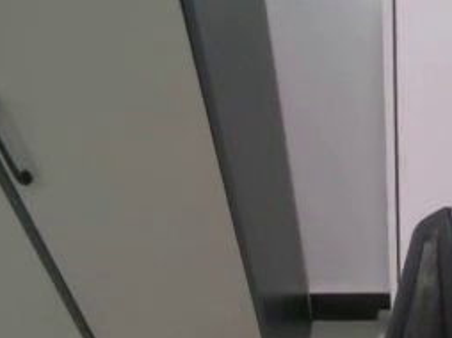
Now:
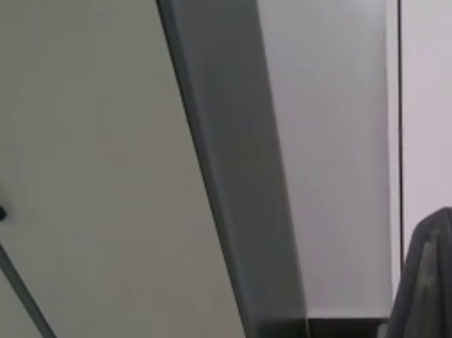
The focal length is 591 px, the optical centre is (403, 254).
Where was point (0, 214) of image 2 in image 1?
[27, 179]
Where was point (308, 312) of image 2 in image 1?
[310, 287]
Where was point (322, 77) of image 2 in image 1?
[324, 58]
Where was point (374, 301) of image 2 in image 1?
[372, 277]
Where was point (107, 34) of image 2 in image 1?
[130, 9]
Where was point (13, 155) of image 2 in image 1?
[40, 123]
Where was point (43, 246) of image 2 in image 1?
[65, 210]
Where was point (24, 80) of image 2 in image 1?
[53, 52]
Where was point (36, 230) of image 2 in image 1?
[59, 195]
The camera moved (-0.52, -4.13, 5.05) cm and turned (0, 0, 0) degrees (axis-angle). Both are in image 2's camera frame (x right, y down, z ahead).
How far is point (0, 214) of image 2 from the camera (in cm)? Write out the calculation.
Match in image 1: (27, 179)
Lens distortion: small
Without the rotation = (27, 179) rotated by (0, 0, 0) degrees = (27, 179)
Disparity in y = 179 - 214 = -35 px
Pixels from centre = 179 - 254 = -75 px
Depth = (focal length · move down - pixels from centre · move ahead) / disparity = (591 · (-4.13) - (-75) · 5.05) / (-35) = (-2440.83 - (-378.75)) / (-35) = -2062.08 / (-35) = 58.9 cm
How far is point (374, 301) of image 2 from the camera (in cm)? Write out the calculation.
Match in image 1: (372, 277)
Lens distortion: small
Without the rotation = (372, 277) rotated by (0, 0, 0) degrees = (372, 277)
Disparity in y = 277 - 301 = -24 px
Pixels from centre = 277 - 254 = 23 px
Depth = (focal length · move down - pixels from centre · move ahead) / disparity = (591 · (-4.13) - 23 · 5.05) / (-24) = (-2440.83 - 116.15) / (-24) = -2556.98 / (-24) = 106.5 cm
